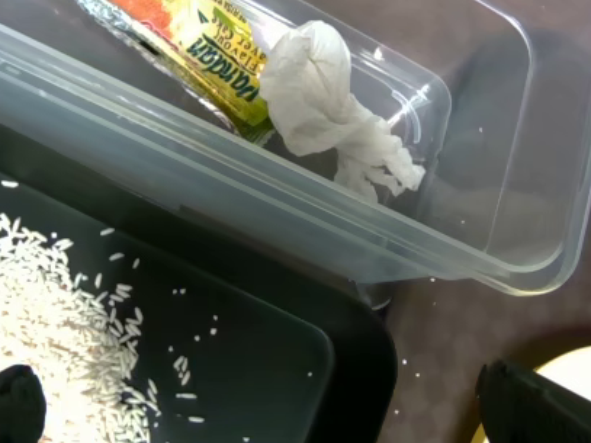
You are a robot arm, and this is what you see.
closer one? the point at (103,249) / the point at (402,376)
It looks like the point at (103,249) is nearer.
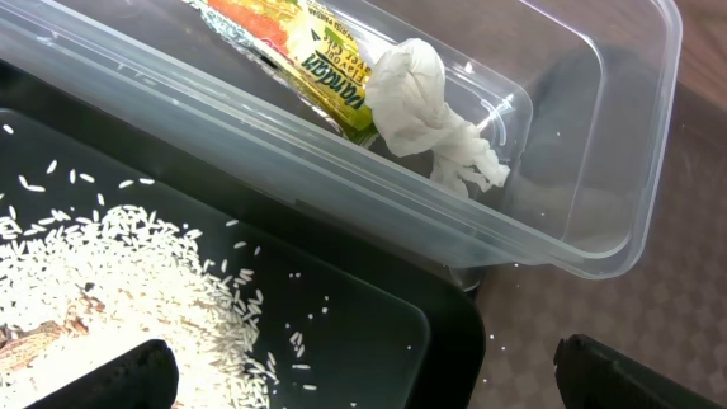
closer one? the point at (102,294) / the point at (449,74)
It looks like the point at (102,294) is nearer.
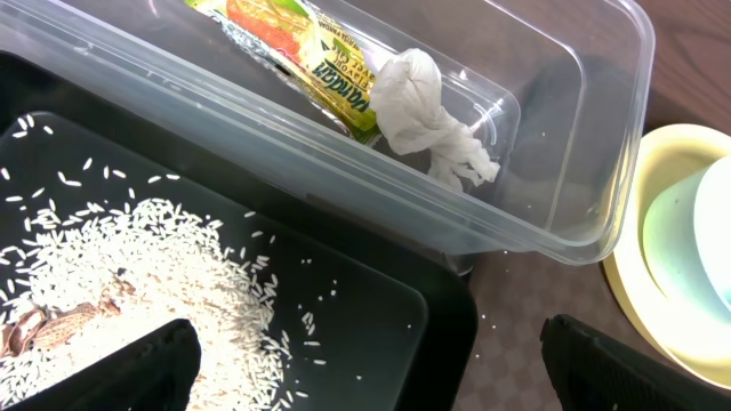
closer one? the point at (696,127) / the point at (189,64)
It looks like the point at (189,64) is nearer.
